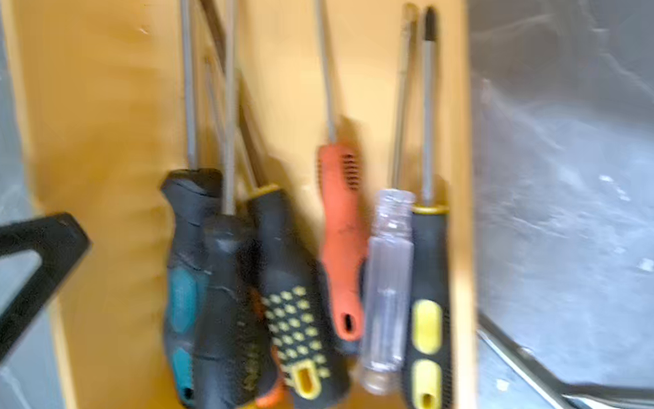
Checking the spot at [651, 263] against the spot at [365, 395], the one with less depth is the spot at [651, 263].
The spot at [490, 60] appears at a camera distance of 171 millimetres.
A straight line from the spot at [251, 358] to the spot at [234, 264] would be 38 millimetres long.
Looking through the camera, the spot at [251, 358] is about 195 millimetres away.
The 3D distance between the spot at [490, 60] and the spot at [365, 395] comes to 152 millimetres.
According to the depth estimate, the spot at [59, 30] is 189 millimetres from the camera.
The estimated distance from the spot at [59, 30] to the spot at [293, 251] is 127 millimetres.
